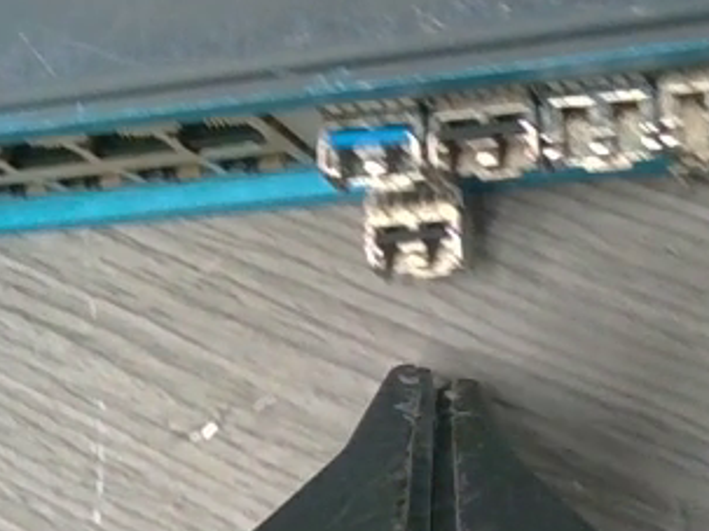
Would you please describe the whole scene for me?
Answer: A dark device with blue edging sits on a grey, wood-grained surface, with several small metal modules in a row along its front and empty openings to the left. Another metal module lies loose just in front of it. The dark tips of a gripper reach in from the bottom of the slightly blurry photo.
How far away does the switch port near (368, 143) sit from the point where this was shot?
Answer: around 127 millimeters
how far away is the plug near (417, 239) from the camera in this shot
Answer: around 145 millimeters
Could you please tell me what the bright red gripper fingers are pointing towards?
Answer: The gripper fingers are actually black, and they point towards a small metal module lying on the surface.
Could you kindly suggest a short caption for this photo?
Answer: Gripper approaching a loose metal module
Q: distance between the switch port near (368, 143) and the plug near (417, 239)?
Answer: around 22 millimeters
